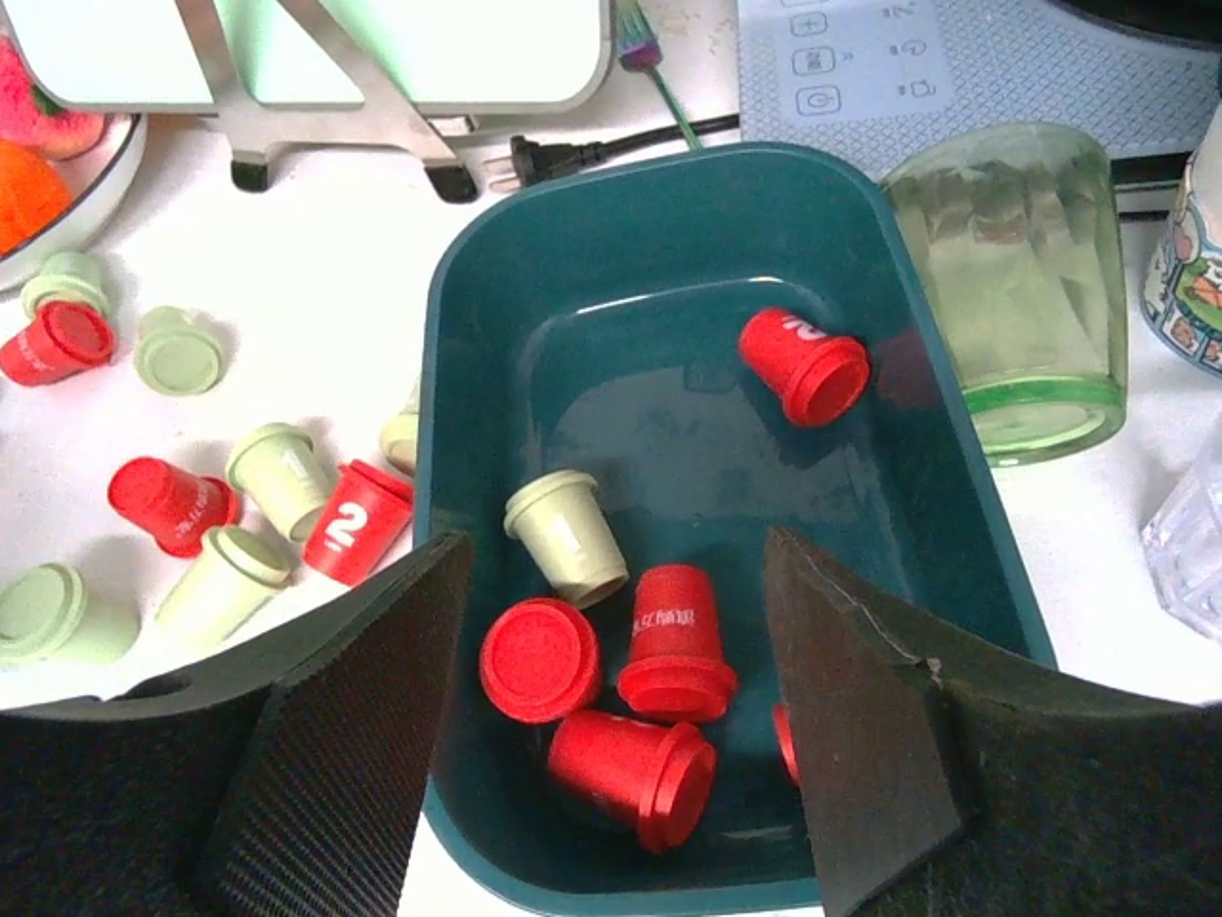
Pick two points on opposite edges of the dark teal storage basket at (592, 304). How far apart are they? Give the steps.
Actual size ≈ 16.4 cm
Opposite edges: (417, 540), (1004, 519)
Size in the image = √((1004 − 417)² + (540 − 519)²) = 587 px
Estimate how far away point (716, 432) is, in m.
0.295
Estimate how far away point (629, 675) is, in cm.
22.8
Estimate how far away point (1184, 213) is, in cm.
24.2
